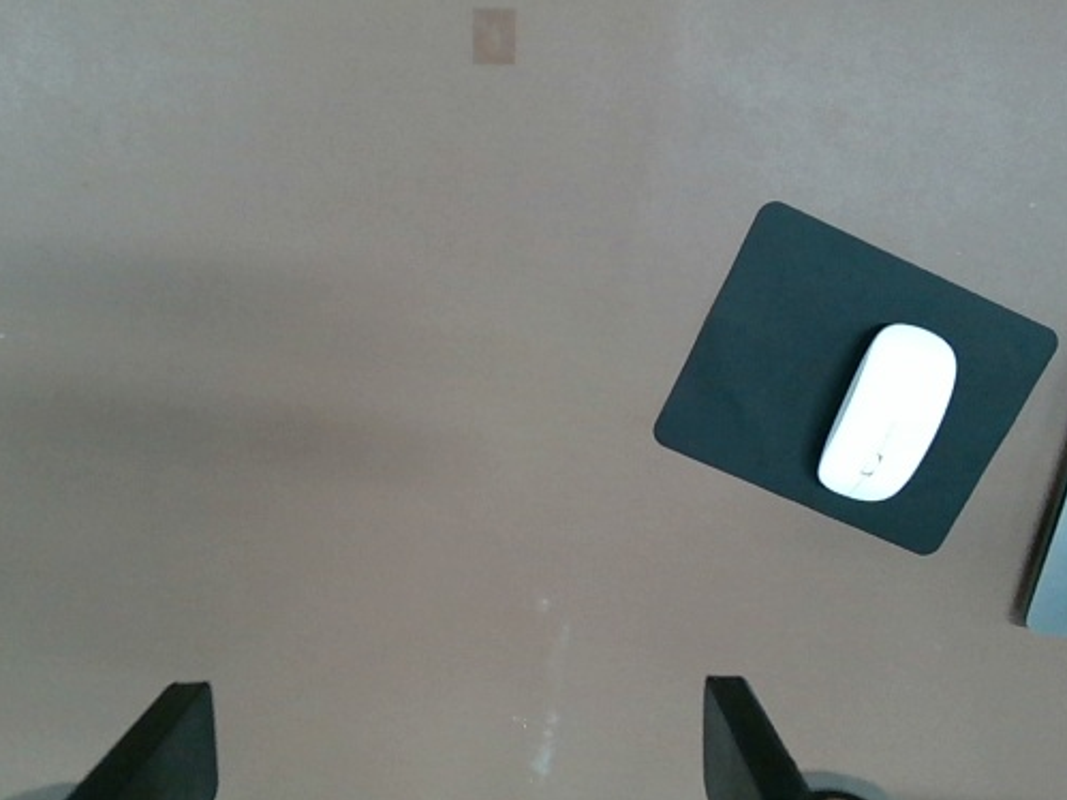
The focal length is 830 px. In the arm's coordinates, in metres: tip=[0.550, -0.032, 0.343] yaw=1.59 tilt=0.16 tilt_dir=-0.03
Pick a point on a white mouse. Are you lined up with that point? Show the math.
White mouse: pixel (888, 413)
Going straight down, the gripper lands at: (502, 343)
Offset right in the image ~ 0.230 m
Offset up in the image ~ -0.043 m
Image right, in the arm's axes = (cos(yaw), sin(yaw)) = (cos(1.59), sin(1.59)) = (-0.019, 1.000)
Image up, in the arm's axes = (-sin(yaw), cos(yaw)) = (-1.000, -0.019)
Move = offset right * image right + offset up * image up = 0.230 * (-0.019, 1.000) + (-0.043) * (-1.000, -0.019) = (0.039, 0.231) m
New position = tip + move = (0.550, -0.032) + (0.039, 0.231) = (0.589, 0.199) m
Length of the move = sqrt(0.039**2 + 0.231**2) = 0.234 m
Lined up (within 0.02 m)? 0.234 >= 0.02, so no
